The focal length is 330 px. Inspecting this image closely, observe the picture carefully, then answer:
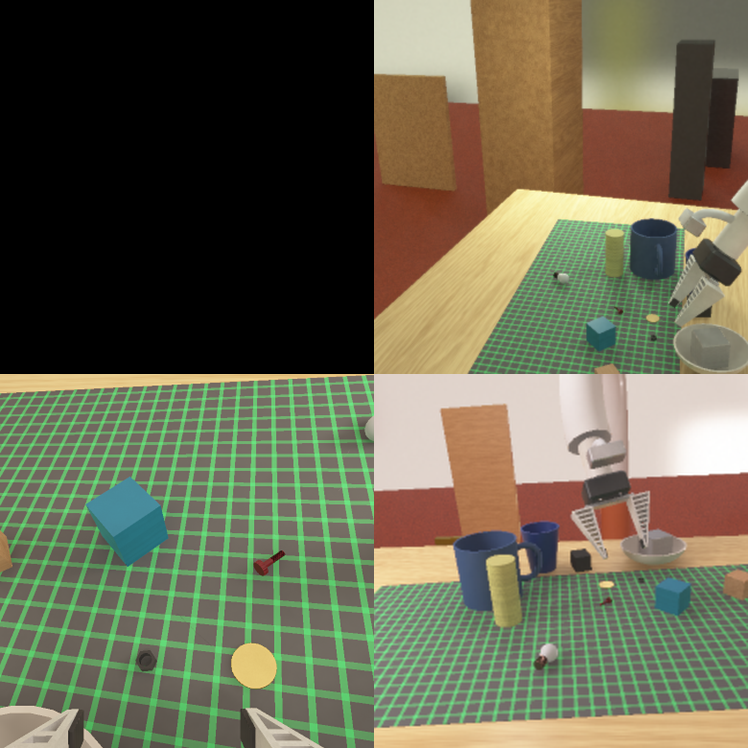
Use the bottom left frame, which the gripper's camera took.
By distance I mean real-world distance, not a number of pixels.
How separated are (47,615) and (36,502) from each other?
0.101 metres

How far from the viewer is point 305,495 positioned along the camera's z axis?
0.757 ft

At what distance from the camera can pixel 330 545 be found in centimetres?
20.9

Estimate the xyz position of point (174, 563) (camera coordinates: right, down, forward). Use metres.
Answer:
(-0.009, 0.001, 0.212)

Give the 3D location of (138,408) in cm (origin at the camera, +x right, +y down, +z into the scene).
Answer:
(-4.6, -14.4, 30.4)

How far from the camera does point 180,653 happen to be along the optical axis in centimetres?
18.2

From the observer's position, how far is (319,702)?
16.4 centimetres

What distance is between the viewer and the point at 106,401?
316 millimetres

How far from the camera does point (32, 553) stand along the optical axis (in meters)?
0.227

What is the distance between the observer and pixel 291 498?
0.230 metres

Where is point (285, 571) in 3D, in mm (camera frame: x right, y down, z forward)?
(59, 6, 202)

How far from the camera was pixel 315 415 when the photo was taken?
273mm

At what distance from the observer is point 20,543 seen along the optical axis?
0.233 metres
